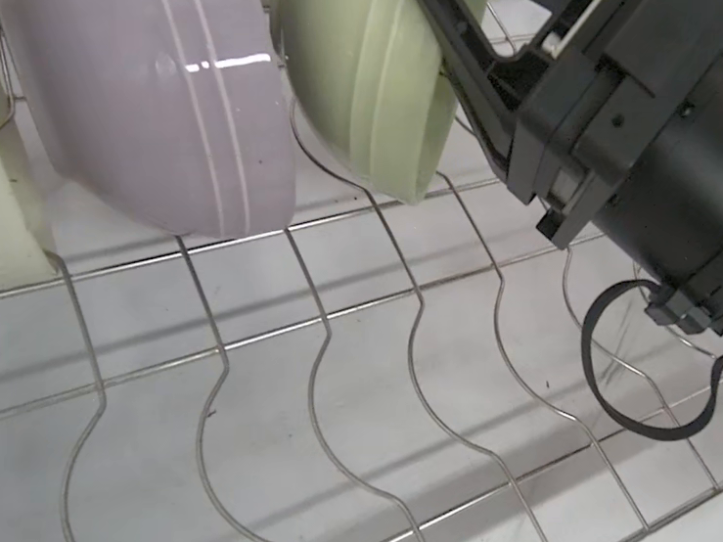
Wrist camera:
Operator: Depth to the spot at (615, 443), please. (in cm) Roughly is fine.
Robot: 28 cm
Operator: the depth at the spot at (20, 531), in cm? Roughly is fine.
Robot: 25 cm
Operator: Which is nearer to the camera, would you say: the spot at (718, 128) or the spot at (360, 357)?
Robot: The spot at (718, 128)
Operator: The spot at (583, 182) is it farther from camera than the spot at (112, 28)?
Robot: No
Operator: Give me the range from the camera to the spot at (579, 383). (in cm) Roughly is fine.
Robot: 30 cm
